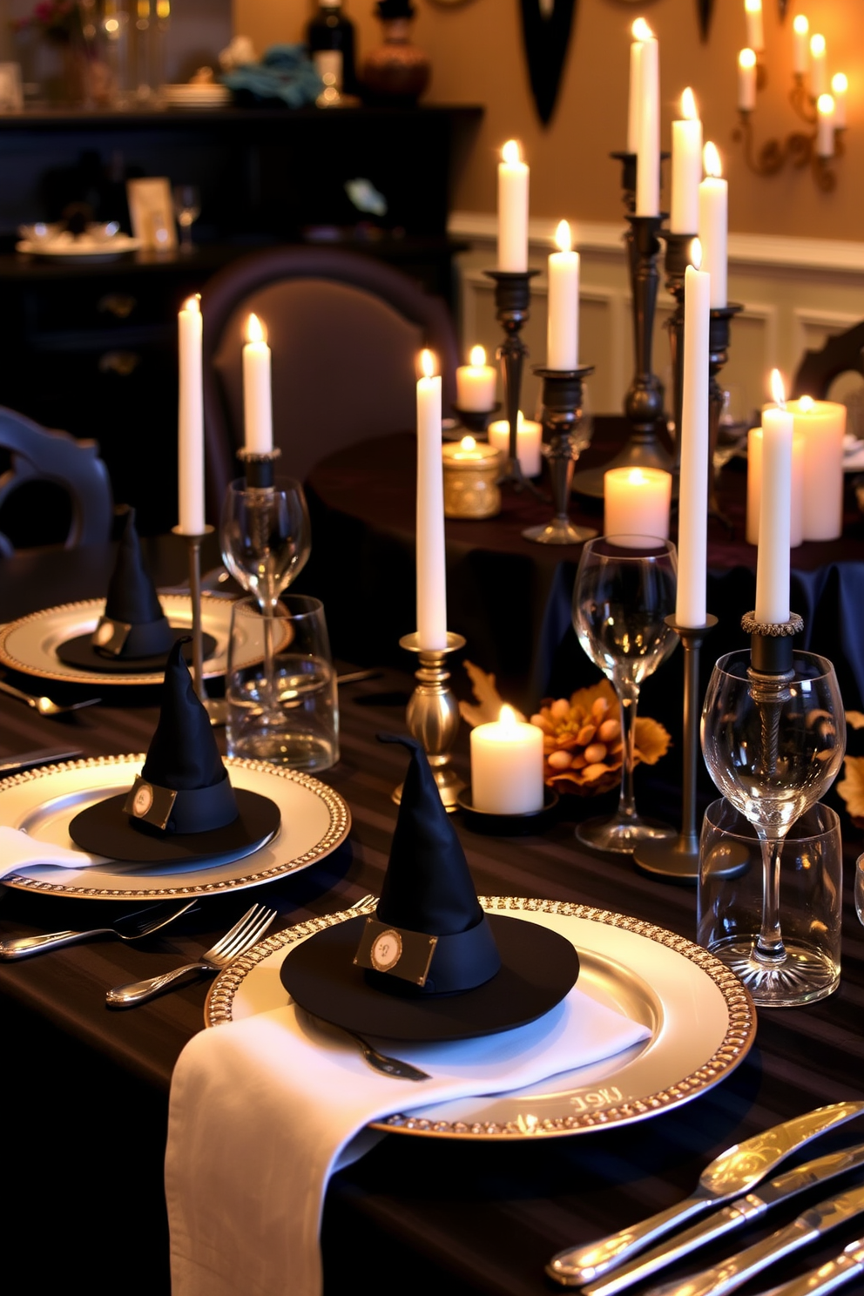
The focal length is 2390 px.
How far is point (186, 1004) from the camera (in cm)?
146.7
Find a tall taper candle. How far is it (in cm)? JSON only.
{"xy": [693, 451], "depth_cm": 155.1}
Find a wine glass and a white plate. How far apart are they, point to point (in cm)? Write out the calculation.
Wine glass: pixel (772, 792), depth ~ 145.7 cm
White plate: pixel (613, 977), depth ~ 144.3 cm
Offset across the image ~ 14.8 cm
Depth offset = 145.7 - 144.3 = 1.4 cm
Straight-line distance = sqrt(offset across the image**2 + depth offset**2) = sqrt(14.8**2 + 1.4**2) = 14.9 cm
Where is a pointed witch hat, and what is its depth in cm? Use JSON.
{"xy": [429, 944], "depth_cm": 137.1}
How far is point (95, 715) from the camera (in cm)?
198.1
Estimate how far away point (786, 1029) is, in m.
1.426
